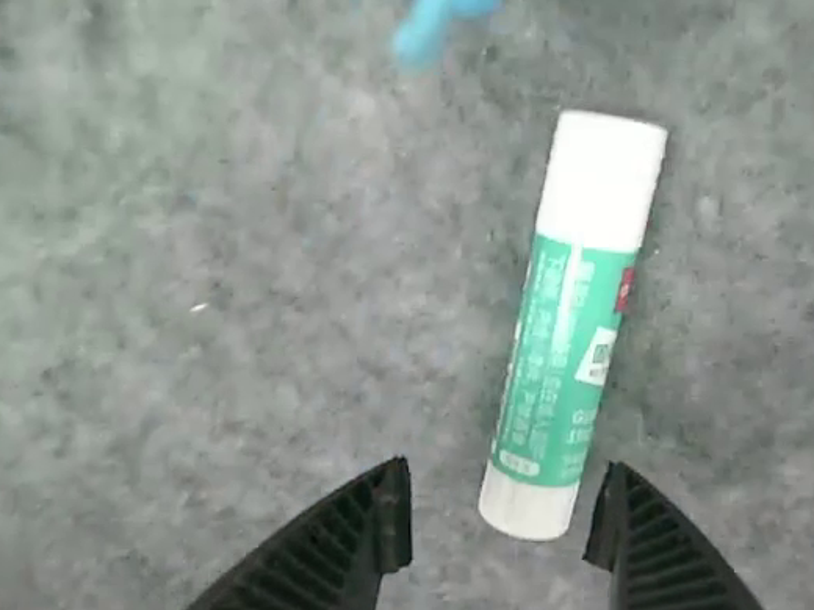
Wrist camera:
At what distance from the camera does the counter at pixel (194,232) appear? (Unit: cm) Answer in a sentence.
The counter at pixel (194,232) has a depth from the camera of 14.1 cm.
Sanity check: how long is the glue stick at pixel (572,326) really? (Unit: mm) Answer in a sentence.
The maximum extent of the glue stick at pixel (572,326) is roughly 88 mm.
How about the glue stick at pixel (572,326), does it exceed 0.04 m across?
No.
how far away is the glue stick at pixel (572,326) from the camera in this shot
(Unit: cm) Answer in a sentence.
The glue stick at pixel (572,326) lies at roughly 13.6 cm from the camera.
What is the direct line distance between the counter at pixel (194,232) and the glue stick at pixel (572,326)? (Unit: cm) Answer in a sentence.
The straight-line distance between the counter at pixel (194,232) and the glue stick at pixel (572,326) is 7.7 cm.
